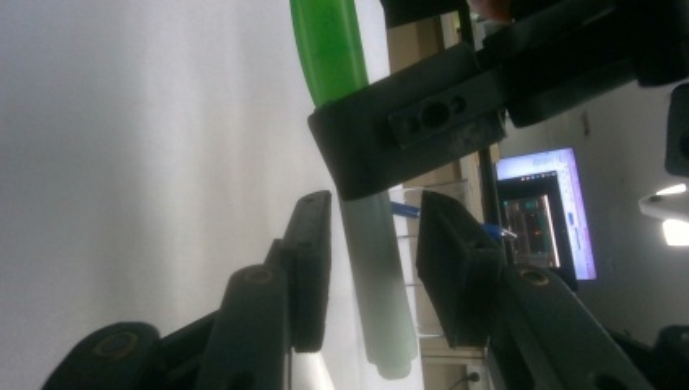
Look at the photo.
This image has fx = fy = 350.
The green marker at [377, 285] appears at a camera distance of 10 centimeters.
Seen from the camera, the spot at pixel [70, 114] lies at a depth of 11 centimeters.
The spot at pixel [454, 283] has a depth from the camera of 8 centimeters.
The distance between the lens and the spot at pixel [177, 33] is 15 centimeters.
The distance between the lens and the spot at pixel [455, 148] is 8 centimeters.
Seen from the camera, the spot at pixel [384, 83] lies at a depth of 8 centimeters.
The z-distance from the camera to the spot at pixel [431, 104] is 8 centimeters.
